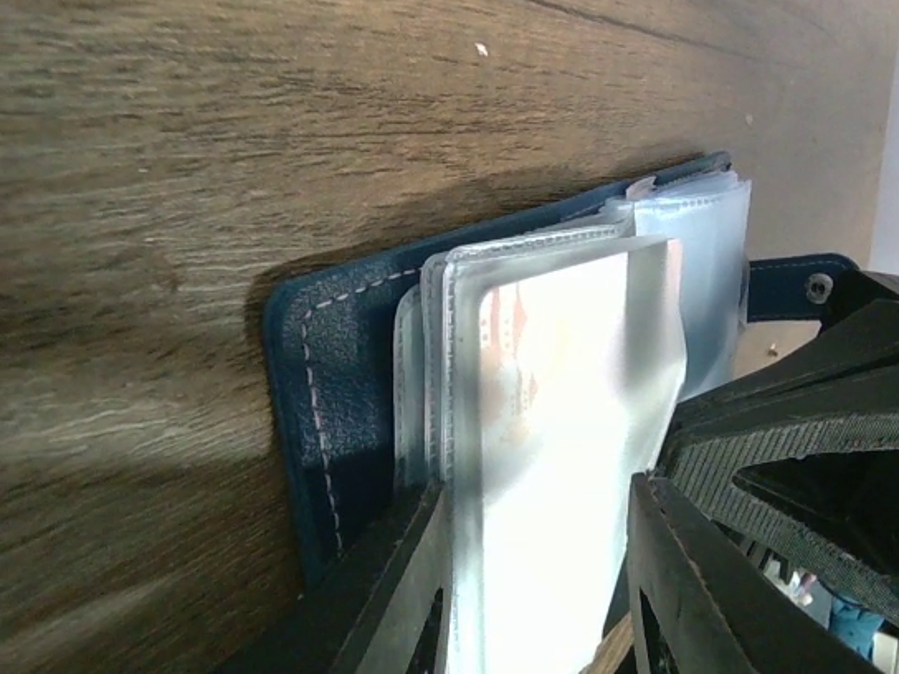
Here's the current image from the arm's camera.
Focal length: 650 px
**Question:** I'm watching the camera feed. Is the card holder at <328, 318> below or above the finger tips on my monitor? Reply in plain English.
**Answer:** The card holder at <328, 318> appears above the finger tips in the 2D image.

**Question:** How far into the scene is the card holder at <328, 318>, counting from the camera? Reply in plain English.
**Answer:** 78 millimetres or so.

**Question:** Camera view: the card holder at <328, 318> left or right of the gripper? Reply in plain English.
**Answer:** Left, judging by the image.

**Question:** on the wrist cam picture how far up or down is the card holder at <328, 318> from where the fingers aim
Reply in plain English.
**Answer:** Looks like 35 millimetres up.

